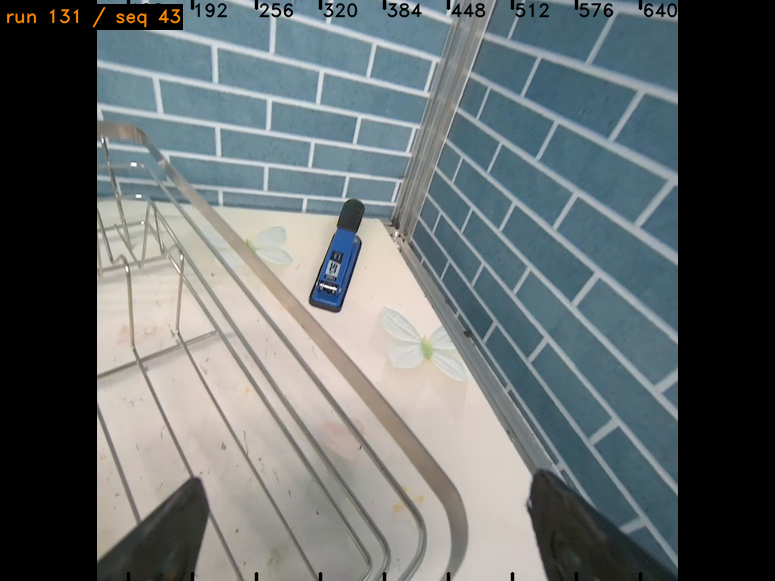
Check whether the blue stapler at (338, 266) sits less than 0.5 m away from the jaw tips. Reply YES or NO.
YES
